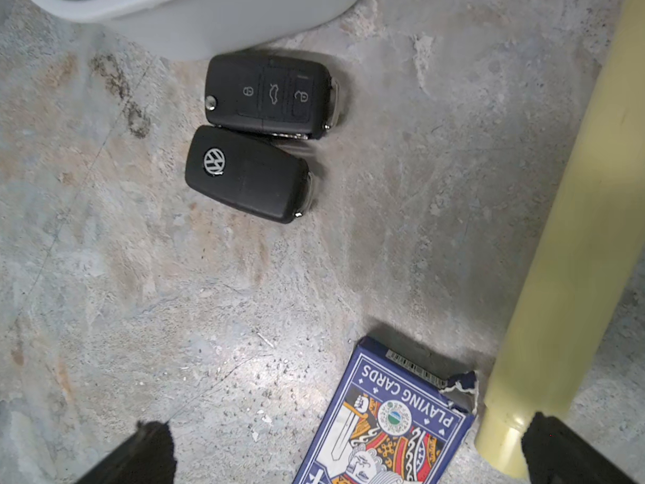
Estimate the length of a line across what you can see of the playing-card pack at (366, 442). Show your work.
True span ≈ 5.8 cm
Opposite edges: (322, 422), (439, 477)
Span in the image = √((439 − 322)² + (477 − 422)²) = 129 px
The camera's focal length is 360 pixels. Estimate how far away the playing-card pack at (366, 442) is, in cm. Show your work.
Distance = focal length × true span ÷ span in the image = 360 × 5.8 ÷ 129 = 16.2 cm
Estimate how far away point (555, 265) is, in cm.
14.5
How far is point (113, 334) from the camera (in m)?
0.223
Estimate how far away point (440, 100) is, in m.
0.176
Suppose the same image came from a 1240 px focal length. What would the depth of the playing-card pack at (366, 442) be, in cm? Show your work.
Distance = focal length × true span ÷ span in the image = 1240 × 5.8 ÷ 129 = 55.8 cm
